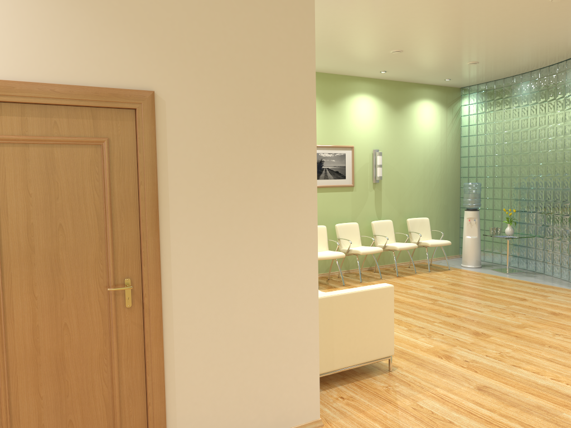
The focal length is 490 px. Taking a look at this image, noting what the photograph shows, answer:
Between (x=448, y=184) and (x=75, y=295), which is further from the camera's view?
(x=448, y=184)

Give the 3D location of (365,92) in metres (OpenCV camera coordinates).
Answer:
(1.38, -2.10, 8.51)

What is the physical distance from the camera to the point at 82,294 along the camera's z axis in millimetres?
2507

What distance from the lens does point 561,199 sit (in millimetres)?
7654

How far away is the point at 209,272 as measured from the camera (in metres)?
2.84

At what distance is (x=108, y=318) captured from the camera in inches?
101

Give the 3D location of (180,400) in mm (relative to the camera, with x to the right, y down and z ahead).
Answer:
(-591, 1057, 2794)

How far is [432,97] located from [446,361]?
619cm

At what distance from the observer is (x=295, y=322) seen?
3.15 m

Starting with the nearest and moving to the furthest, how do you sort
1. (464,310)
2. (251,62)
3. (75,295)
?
(75,295) → (251,62) → (464,310)

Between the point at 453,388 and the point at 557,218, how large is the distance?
510 centimetres

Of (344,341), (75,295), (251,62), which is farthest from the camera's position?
(344,341)

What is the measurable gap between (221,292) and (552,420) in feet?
7.84

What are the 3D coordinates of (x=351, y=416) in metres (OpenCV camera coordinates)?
(0.45, 1.40, 3.41)

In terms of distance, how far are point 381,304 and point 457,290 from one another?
3462mm

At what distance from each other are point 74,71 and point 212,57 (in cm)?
74

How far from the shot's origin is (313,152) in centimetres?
315

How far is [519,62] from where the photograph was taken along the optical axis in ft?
24.8

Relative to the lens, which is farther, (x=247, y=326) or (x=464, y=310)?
(x=464, y=310)

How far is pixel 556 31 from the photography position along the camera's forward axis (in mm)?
5940

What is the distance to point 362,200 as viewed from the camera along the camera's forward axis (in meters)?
8.60

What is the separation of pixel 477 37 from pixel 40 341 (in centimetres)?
586

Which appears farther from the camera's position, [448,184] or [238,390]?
[448,184]
